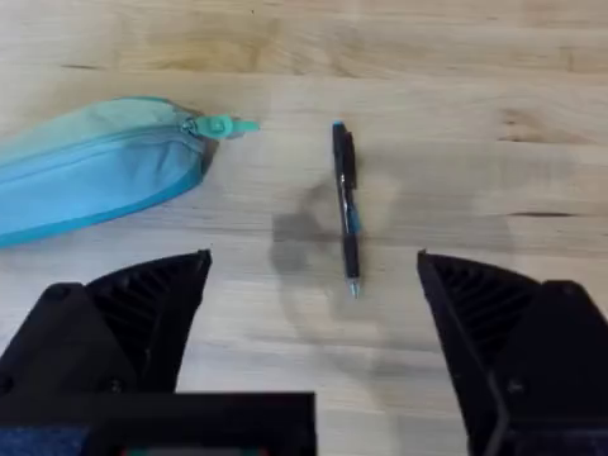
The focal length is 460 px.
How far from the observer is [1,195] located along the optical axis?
0.327 meters

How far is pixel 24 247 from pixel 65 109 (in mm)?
128

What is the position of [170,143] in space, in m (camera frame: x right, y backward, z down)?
(-0.096, -0.334, -0.061)

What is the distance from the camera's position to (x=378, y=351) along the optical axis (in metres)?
0.400

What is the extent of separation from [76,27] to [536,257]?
43.3 cm

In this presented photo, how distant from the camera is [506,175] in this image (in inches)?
14.90

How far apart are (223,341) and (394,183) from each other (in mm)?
202

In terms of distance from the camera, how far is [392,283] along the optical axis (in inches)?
15.49

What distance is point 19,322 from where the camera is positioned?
42.1cm

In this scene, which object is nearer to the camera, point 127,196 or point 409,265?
point 127,196

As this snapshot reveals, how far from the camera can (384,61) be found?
0.378m

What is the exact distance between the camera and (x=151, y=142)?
32.1 centimetres

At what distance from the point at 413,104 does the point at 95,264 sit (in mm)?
306

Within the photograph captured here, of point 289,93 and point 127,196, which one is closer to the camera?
point 127,196

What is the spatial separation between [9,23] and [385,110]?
13.03 inches

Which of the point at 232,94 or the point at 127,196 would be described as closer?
the point at 127,196

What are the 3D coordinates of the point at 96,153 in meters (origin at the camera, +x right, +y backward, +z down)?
(-0.138, -0.310, -0.049)

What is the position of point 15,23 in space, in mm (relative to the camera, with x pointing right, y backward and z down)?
(-248, -398, -176)

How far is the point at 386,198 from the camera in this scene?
38.7 cm

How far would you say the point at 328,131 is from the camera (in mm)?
386

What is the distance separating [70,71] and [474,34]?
340 mm
